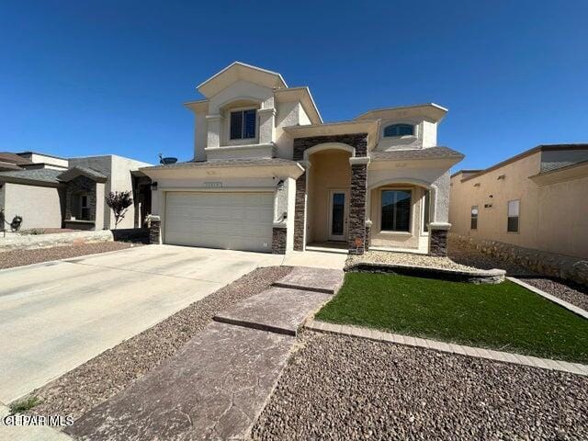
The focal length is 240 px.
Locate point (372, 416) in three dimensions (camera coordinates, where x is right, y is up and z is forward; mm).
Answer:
(719, -1796, 2203)

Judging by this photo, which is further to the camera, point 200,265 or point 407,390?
point 200,265

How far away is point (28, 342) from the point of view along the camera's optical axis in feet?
11.0

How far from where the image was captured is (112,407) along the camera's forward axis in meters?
2.23

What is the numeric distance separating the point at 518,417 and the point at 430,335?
141 cm

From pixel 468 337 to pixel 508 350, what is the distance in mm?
461

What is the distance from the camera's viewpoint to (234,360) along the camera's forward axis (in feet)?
9.66

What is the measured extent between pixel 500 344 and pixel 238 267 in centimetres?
632

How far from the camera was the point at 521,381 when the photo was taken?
2.76 meters

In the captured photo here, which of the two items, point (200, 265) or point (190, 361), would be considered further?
point (200, 265)

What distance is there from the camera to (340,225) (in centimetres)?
1296

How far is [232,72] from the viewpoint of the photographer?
11414mm

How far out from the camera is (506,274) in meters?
8.64

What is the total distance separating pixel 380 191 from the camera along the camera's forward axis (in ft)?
39.3

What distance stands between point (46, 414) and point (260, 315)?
2.53 m

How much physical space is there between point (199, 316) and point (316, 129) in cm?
856

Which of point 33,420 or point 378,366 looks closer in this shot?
point 33,420

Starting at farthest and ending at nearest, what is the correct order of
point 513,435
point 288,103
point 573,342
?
point 288,103 > point 573,342 > point 513,435

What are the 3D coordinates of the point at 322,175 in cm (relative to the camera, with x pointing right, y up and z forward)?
(157, 247, 1305)

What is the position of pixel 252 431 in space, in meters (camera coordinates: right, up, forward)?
(-0.35, -1.78, 2.03)

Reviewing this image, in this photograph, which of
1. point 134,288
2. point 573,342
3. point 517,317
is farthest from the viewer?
point 134,288

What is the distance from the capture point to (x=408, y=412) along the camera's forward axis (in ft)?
7.46

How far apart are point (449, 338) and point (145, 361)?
420 centimetres
